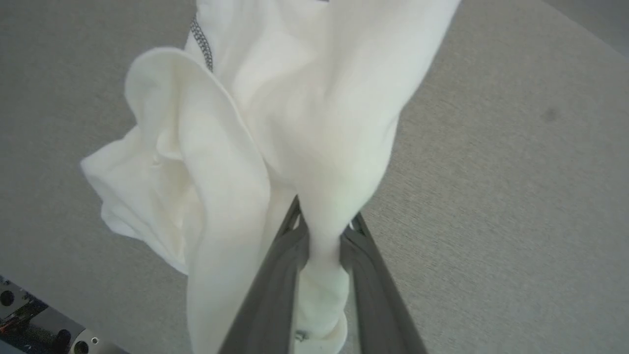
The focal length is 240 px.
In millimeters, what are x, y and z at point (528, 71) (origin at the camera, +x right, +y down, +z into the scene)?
(194, -96, 213)

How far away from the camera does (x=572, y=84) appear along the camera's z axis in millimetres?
215

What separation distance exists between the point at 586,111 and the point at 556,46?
0.220 feet

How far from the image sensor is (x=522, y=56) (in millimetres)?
213

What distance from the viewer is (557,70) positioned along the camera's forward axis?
0.705ft

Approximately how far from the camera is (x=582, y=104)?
0.215m

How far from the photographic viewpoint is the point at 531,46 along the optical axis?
21.5cm

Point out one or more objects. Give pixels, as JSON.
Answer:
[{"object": "garment", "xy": [305, 98]}]

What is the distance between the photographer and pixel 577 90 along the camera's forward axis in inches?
8.48

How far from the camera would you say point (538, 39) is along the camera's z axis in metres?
0.216

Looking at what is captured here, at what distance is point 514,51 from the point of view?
0.700ft

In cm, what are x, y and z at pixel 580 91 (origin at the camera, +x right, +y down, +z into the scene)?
(25.0, -8.0, 21.6)
